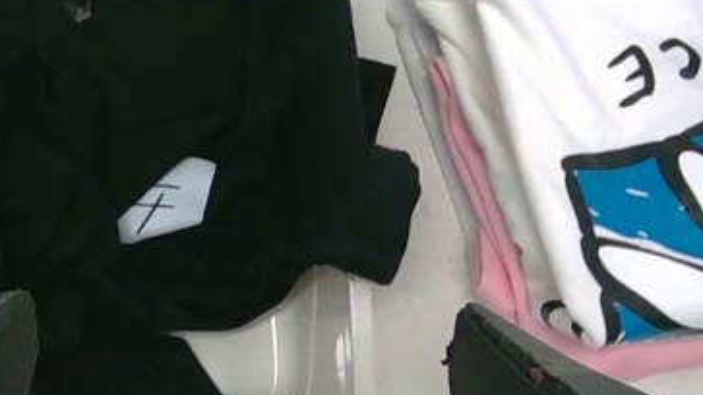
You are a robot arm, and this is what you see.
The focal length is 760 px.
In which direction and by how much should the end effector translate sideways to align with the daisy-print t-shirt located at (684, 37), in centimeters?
Something like 19.3 centimeters to the right.
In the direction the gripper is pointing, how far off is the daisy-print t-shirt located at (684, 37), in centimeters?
20.8 centimeters.
